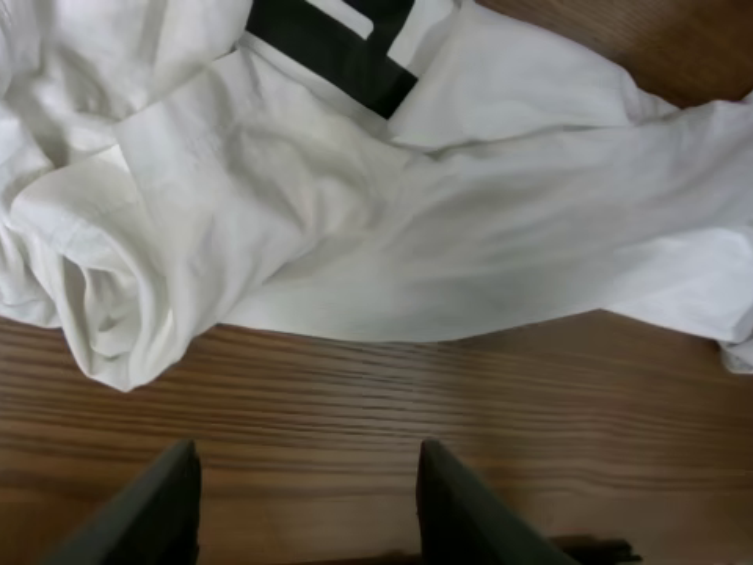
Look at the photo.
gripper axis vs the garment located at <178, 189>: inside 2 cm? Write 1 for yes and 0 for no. 0
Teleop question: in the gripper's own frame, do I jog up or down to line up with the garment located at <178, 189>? up
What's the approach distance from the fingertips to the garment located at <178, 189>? approx. 90 mm
